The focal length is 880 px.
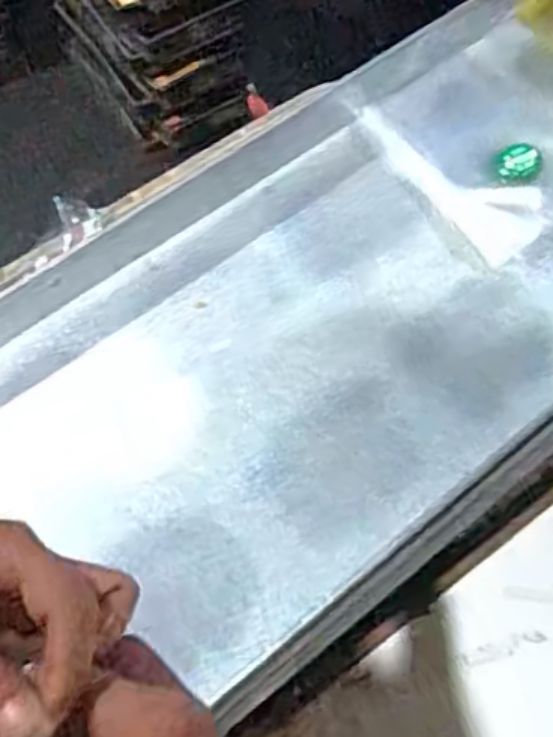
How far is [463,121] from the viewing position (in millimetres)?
833

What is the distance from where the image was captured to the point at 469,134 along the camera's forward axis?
0.827 metres

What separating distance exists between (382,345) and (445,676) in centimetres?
53.2

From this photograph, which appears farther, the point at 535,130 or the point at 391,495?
the point at 535,130

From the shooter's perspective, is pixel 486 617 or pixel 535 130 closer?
pixel 535 130

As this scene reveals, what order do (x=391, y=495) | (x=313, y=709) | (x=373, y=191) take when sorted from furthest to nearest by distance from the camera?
1. (x=313, y=709)
2. (x=373, y=191)
3. (x=391, y=495)

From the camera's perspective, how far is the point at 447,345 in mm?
752

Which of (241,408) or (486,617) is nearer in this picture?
(241,408)

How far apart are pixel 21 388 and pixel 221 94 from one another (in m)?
1.080

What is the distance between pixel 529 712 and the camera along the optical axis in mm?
1101

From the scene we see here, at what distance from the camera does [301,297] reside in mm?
774

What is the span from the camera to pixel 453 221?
0.788 m

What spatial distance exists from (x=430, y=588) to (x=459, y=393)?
18.75 inches

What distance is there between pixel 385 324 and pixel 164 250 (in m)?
0.210

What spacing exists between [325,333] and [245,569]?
0.202 metres

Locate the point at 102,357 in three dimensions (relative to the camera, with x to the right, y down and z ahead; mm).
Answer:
(-147, -13, 753)

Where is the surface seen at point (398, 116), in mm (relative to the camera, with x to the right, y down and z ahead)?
(123, -252, 844)

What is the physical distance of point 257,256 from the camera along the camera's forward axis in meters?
0.794

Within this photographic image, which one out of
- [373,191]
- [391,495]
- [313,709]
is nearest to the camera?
[391,495]

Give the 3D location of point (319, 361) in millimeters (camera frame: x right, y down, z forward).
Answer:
(37, -10, 747)

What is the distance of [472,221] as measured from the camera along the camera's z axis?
2.569 ft

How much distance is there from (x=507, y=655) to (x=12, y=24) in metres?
1.558

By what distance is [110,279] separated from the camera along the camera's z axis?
779 millimetres
